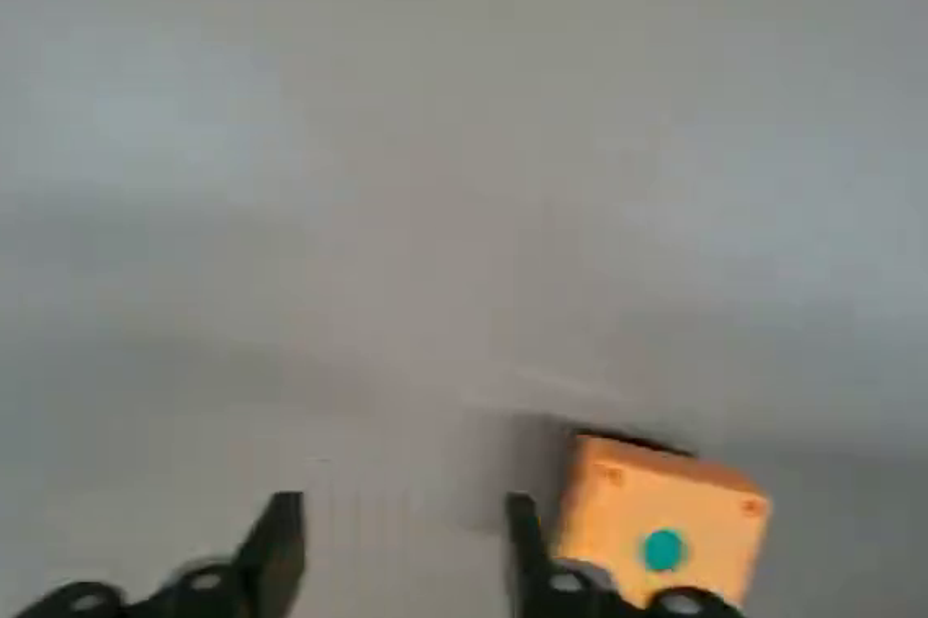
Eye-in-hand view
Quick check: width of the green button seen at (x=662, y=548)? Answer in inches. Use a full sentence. Measured across, the green button seen at (x=662, y=548) comes to 0.8 in.
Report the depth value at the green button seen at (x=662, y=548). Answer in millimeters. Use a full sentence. The distance from the camera to the green button seen at (x=662, y=548) is 307 mm.
